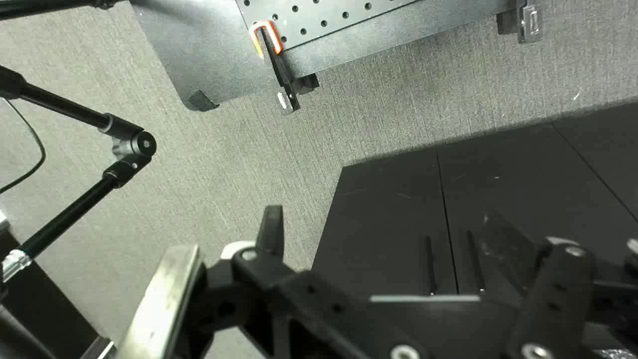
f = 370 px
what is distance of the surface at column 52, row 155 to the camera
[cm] The camera is 173.2 centimeters from the surface at column 52, row 155.
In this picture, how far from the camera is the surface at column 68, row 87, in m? Roughly 1.522 meters from the viewpoint.
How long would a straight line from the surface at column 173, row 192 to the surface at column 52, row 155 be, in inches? They're about 24.3 inches apart.
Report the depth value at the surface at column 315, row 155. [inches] I'd estimate 56.6 inches.
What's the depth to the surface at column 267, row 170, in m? It's 1.519 meters away.
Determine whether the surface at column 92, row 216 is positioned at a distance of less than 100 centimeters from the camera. no
